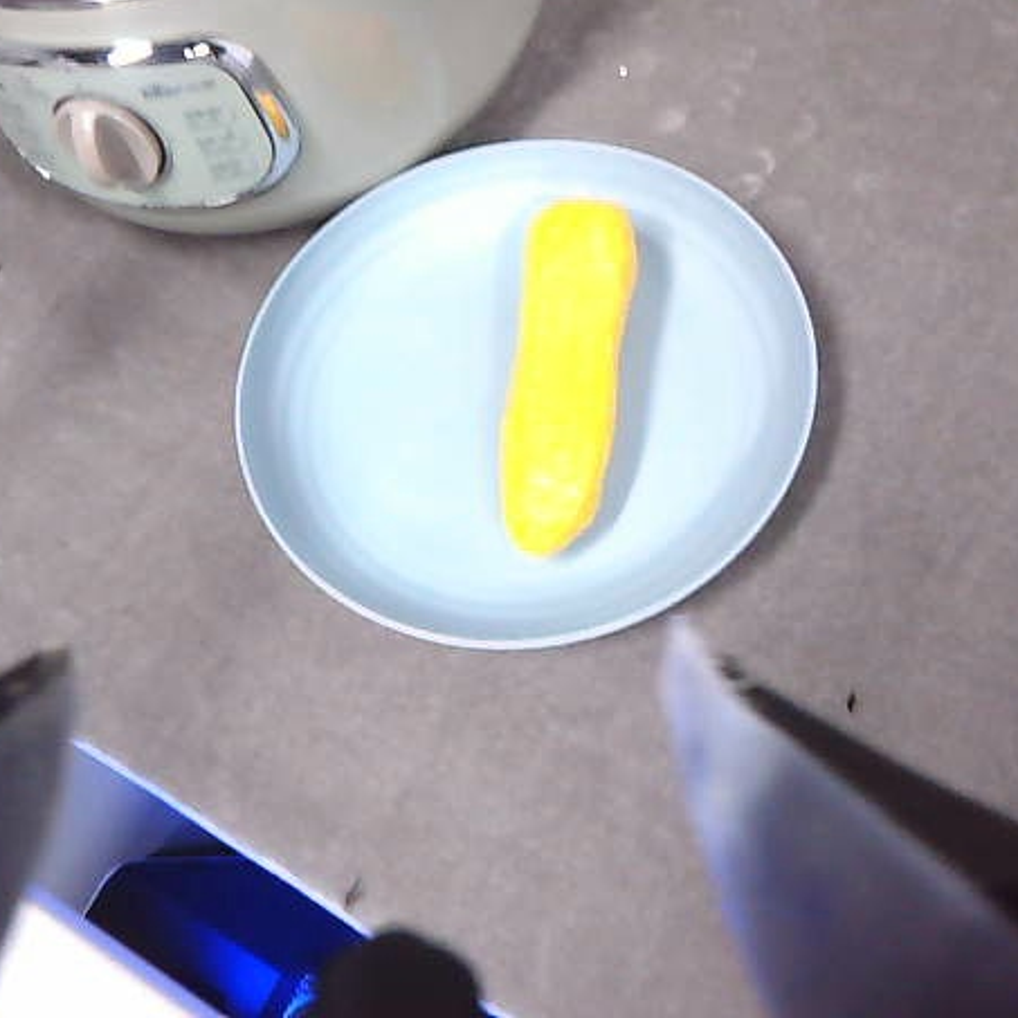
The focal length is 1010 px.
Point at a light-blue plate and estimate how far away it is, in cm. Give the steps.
Pixel: (362, 437)
Edges: (237, 394), (819, 394)
Apparent span = 819 - 237 = 582 px
Actual span ≈ 20.1 cm
Distance = focal length × actual span / apparent span = 1010 × 20.1 / 582 = 34.9 cm
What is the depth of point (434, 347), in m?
0.387
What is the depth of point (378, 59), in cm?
35.4
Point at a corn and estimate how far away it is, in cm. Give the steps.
Pixel: (567, 371)
Edges: (543, 555), (589, 200)
Apparent span = √((589 - 543)² + (555 - 200)²) = 358 px
Actual span ≈ 12.6 cm
Distance = focal length × actual span / apparent span = 1010 × 12.6 / 358 = 35.5 cm
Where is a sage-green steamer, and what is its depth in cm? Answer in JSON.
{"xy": [385, 55], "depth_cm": 35.4}
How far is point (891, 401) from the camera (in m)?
0.341
